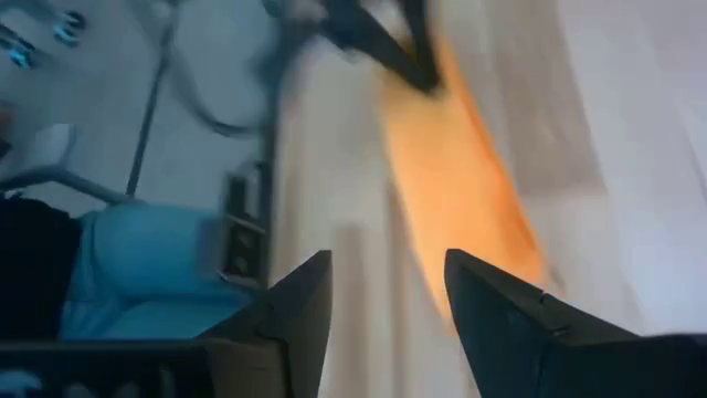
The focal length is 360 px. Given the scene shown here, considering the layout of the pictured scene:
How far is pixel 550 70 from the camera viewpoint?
24.3 centimetres

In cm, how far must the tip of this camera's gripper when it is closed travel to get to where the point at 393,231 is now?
14.5

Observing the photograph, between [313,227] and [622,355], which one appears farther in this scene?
[313,227]

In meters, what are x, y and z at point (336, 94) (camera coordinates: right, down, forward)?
(-0.015, -0.094, 0.317)

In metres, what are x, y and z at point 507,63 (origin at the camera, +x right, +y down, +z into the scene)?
(0.111, -0.099, 0.258)

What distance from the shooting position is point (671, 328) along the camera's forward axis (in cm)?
17.6

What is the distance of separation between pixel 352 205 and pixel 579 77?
0.18m

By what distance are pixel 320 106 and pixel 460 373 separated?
234 mm

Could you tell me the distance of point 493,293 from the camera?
0.08 metres

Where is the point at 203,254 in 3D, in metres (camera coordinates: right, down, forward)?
(-0.103, 0.037, 0.246)

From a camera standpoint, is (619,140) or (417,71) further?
(417,71)

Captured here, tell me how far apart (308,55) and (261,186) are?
0.14 m

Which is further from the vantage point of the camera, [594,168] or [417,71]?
[417,71]

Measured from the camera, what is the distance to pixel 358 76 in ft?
1.03

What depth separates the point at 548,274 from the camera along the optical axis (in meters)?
0.21

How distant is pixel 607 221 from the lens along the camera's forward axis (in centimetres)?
20.2

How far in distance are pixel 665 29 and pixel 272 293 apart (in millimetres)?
286

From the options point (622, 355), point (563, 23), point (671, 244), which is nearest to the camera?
point (622, 355)

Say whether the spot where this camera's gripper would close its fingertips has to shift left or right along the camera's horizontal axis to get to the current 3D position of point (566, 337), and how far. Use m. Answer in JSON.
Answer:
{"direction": "right", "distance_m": 0.024}

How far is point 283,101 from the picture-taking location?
342 mm

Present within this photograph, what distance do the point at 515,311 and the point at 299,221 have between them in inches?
9.15

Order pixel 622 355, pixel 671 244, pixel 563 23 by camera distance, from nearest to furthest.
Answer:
pixel 622 355 < pixel 671 244 < pixel 563 23

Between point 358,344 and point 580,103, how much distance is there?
0.21m

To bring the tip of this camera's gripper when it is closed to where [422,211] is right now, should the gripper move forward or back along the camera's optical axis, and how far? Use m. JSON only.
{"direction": "forward", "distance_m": 0.138}

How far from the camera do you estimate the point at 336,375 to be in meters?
0.24

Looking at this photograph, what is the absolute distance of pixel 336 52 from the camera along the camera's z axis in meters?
0.33

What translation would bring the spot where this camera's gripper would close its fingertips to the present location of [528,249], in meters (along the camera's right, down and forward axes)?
(0.094, 0.010, 0.104)
